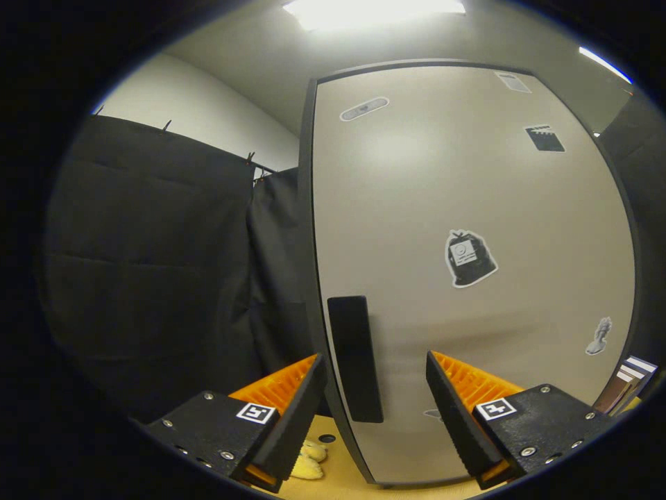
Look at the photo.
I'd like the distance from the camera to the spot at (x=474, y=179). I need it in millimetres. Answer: About 161 millimetres from the camera.
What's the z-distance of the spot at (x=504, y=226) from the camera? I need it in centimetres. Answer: 14 centimetres.
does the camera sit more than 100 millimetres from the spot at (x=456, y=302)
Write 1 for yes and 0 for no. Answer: 1
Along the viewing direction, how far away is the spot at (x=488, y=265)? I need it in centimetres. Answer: The camera is 15 centimetres from the spot at (x=488, y=265).
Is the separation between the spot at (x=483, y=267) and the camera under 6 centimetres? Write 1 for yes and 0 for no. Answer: 0
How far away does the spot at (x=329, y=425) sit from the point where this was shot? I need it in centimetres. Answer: That's 28 centimetres.
